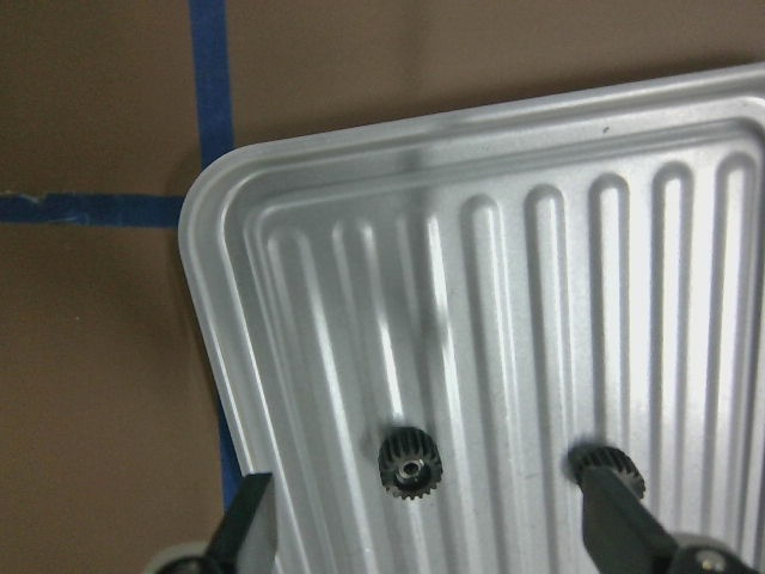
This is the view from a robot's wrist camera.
Q1. xyz of the small dark bearing gear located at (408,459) relative to the camera, in centimetres, axes x right, y down, z forward.
A1. 0.8, 5.8, 18.7

